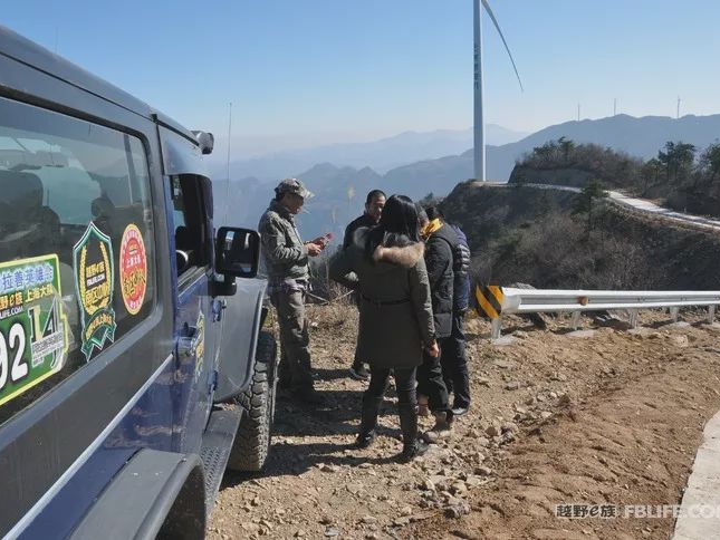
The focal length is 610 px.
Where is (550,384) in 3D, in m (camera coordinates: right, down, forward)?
(1.87, 1.12, 6.01)

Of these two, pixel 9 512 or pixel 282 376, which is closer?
pixel 9 512

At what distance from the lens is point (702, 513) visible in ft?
11.7

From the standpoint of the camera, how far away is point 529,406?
17.8 ft

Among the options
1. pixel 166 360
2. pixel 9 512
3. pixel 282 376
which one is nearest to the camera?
pixel 9 512

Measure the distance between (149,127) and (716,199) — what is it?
47.0 meters

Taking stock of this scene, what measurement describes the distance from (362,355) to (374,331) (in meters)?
0.19

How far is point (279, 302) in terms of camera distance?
4.59 metres

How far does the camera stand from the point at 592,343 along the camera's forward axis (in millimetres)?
7717

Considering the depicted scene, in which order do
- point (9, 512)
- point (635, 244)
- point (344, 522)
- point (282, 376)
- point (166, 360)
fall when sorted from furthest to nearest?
point (635, 244)
point (282, 376)
point (344, 522)
point (166, 360)
point (9, 512)

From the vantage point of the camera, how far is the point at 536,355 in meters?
6.75

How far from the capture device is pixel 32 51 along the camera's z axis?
1287 mm

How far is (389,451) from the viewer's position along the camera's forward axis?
431 cm

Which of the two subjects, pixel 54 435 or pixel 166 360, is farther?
pixel 166 360

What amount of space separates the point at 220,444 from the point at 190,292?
2.80 feet

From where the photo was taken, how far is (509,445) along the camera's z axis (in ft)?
15.1

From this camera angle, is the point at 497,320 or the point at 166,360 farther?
the point at 497,320

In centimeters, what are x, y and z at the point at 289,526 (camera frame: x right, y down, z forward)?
(-38, 140, 333)

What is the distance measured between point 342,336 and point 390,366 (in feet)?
9.68

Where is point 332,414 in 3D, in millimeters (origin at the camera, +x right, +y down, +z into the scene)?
(-223, 1153, 4861)

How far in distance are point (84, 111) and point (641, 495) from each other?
372 centimetres

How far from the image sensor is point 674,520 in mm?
3480

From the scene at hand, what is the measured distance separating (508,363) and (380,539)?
345 centimetres
